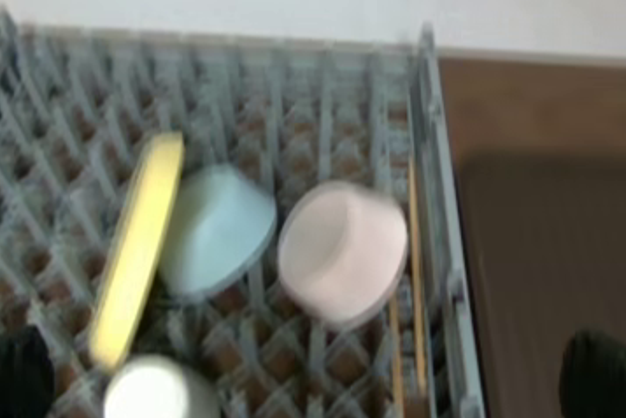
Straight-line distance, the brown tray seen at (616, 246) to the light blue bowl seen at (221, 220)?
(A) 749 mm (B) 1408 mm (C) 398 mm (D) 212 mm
(C) 398 mm
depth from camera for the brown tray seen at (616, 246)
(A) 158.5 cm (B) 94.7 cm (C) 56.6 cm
(C) 56.6 cm
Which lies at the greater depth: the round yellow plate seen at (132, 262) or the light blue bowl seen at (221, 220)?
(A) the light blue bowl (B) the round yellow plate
(A) the light blue bowl
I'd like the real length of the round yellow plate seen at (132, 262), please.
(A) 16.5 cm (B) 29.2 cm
(A) 16.5 cm
